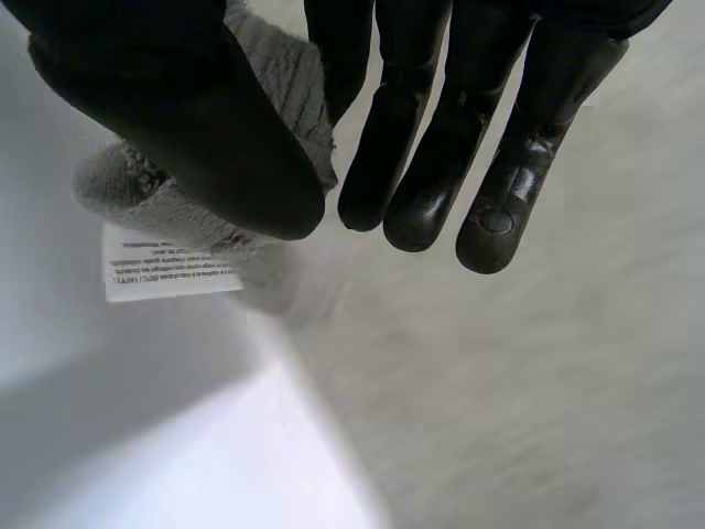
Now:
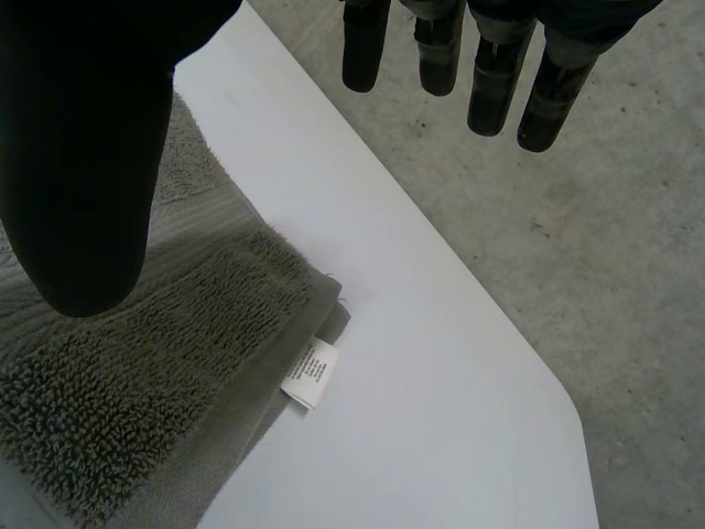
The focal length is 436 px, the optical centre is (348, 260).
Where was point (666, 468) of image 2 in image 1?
out of view
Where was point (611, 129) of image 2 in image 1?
[419, 303]
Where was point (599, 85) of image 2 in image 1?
[412, 266]
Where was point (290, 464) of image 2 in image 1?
out of view
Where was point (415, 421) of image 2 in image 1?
out of view
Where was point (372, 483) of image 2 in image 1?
out of view
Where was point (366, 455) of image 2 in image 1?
out of view
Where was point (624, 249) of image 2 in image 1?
[421, 407]
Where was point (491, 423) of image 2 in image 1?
out of view
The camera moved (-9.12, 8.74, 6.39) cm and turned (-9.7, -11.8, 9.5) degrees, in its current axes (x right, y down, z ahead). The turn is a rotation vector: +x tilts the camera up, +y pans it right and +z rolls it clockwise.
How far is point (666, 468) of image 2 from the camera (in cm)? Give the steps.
Match in image 1: out of view, so can't triangulate
Depth by eye ≈ 59.2 cm
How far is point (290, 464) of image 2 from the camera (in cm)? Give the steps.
Match in image 1: out of view, so can't triangulate
Depth by eye ≈ 20.1 cm
